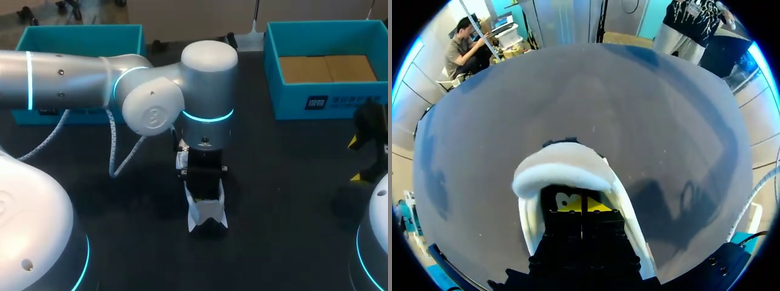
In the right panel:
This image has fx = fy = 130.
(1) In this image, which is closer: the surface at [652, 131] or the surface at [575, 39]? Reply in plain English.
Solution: Closer: the surface at [652, 131]
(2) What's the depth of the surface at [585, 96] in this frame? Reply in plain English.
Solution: Close to 19.5 centimetres.
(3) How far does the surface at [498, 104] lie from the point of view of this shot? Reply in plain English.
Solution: I'd say 19.3 centimetres.
